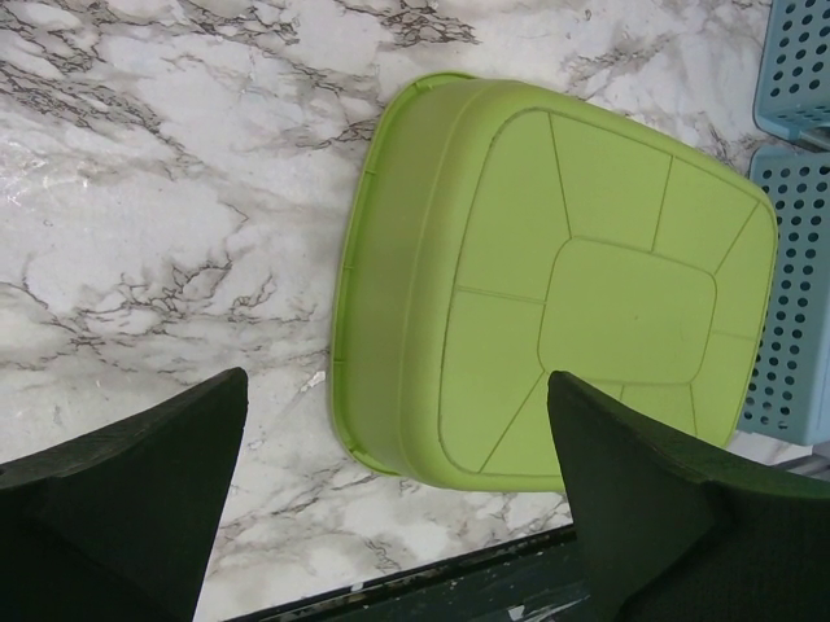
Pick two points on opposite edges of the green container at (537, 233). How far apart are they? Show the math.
Physical size ≈ 23.0 cm
Edge pixels: (509, 490), (592, 106)
Apparent size = √((592 - 509)² + (490 - 106)²) = 393 px
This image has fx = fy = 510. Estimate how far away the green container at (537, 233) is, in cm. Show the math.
Distance = focal length · physical size / apparent size = 510 · 23.0 / 393 = 29.8 cm
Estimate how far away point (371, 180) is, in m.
0.31
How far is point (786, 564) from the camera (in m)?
0.06
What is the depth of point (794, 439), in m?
0.47
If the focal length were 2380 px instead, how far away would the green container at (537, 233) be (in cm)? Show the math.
Distance = focal length · physical size / apparent size = 2380 · 23.0 / 393 = 139.3 cm
